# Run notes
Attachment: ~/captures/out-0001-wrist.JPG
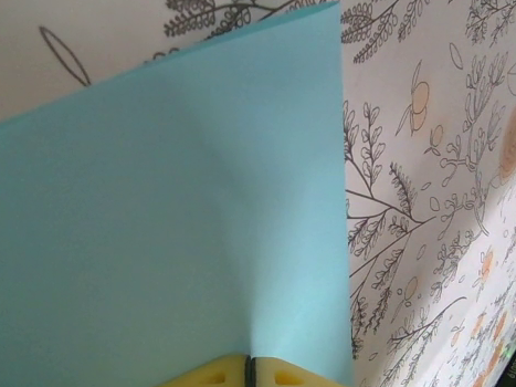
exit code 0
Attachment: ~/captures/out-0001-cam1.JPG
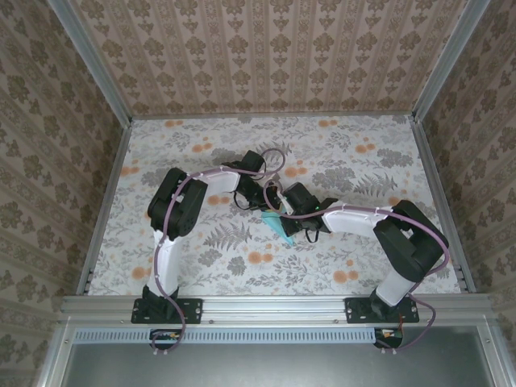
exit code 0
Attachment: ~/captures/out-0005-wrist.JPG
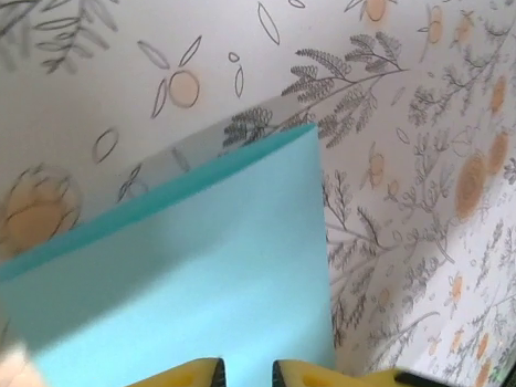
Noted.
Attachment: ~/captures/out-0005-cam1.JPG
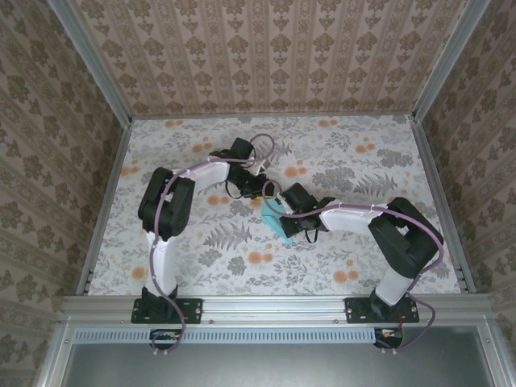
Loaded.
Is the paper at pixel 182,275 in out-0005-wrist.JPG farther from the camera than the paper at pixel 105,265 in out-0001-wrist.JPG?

yep

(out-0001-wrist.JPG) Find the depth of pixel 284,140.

8.2 cm

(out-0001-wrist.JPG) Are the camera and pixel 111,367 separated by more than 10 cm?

nope

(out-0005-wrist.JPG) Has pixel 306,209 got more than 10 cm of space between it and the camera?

yep

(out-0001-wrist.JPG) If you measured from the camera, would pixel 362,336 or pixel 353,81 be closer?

pixel 353,81

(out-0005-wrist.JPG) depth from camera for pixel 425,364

26.7 cm

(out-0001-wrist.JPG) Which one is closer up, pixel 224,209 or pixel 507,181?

pixel 224,209

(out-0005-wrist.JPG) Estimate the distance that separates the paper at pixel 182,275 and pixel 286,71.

7.0 cm

